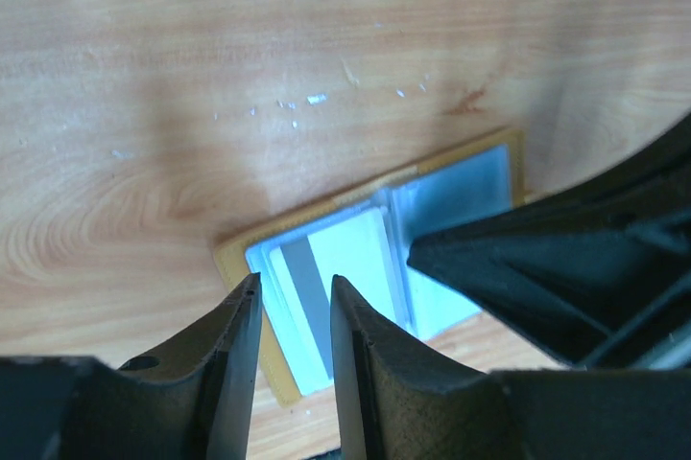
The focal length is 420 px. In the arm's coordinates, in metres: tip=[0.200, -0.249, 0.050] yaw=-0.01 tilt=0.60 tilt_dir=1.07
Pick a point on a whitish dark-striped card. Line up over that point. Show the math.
Whitish dark-striped card: at (346, 264)
Where the gripper would land: (266, 240)
Offset right in the picture: about 0.039 m
Offset up in the picture: about -0.017 m
Picture right, in the arm's axes = (cos(yaw), sin(yaw)) = (cos(-0.01), sin(-0.01)) = (1.000, -0.010)
Picture up, in the arm's axes = (-sin(yaw), cos(yaw)) = (0.010, 1.000)
Move = offset right * picture right + offset up * picture up = 0.039 * (1.000, -0.010) + (-0.017) * (0.010, 1.000) = (0.039, -0.017) m
Target = tip + move = (0.200, -0.249) + (0.039, -0.017) = (0.239, -0.266) m
Length of the move = sqrt(0.039^2 + (-0.017)^2) = 0.043 m
Lined up before the move (within 0.02 m)? 0.043 >= 0.02, so no
